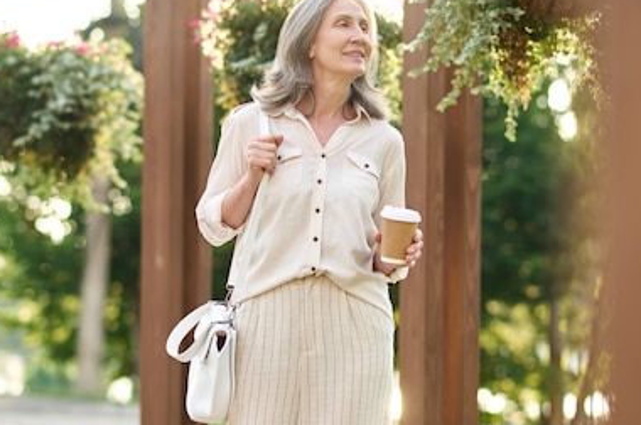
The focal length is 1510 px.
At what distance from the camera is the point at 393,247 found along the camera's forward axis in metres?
3.12

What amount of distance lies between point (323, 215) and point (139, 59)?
13.8 meters

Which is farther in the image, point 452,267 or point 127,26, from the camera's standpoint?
point 127,26

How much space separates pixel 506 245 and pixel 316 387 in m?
18.1

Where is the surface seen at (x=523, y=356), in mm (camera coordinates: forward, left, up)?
(23508, -3173, -2251)

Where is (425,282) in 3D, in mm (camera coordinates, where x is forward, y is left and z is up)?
(4765, -333, -221)

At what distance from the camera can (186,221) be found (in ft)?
19.4

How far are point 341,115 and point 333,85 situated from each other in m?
0.07

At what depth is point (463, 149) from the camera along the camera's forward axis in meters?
4.79

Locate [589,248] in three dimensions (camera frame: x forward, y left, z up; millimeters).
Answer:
(924, -165, -22)

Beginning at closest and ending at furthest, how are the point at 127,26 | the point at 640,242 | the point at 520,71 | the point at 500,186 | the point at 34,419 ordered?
the point at 640,242 < the point at 520,71 < the point at 34,419 < the point at 127,26 < the point at 500,186

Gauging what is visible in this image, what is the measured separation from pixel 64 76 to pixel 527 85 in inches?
115

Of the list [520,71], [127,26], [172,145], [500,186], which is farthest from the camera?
[500,186]

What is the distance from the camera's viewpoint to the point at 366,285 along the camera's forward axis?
10.9 ft

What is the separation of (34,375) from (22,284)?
12805 mm

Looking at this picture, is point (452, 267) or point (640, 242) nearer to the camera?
point (640, 242)

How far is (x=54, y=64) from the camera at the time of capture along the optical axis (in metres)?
6.69

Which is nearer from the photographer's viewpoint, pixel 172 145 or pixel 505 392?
pixel 172 145

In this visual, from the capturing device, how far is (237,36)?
547 centimetres

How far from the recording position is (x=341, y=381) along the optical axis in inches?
129

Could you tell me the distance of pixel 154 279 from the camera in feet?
19.4

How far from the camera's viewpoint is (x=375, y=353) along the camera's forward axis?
330 centimetres

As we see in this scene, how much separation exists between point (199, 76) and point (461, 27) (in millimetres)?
1994
